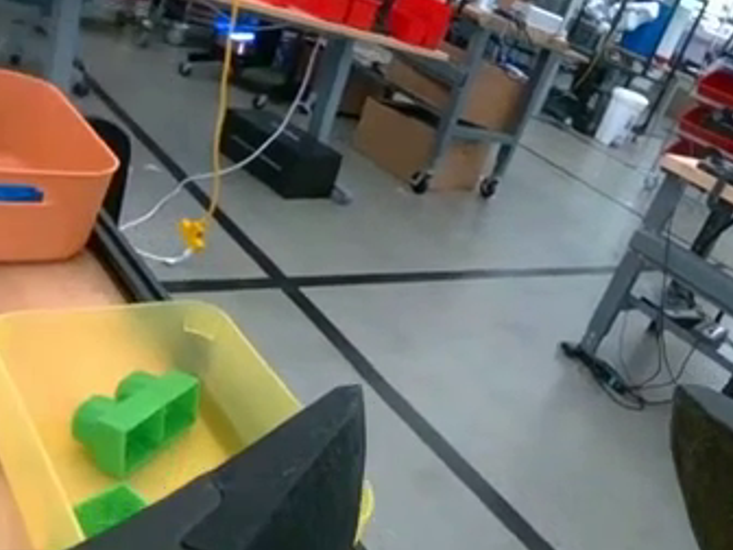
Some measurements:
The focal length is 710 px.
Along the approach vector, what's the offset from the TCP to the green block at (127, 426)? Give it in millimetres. 212 mm
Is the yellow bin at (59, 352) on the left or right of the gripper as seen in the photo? Left
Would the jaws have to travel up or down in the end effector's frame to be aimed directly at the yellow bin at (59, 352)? Down
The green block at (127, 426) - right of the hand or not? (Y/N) N
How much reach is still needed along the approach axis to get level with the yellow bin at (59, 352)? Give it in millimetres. 239 mm
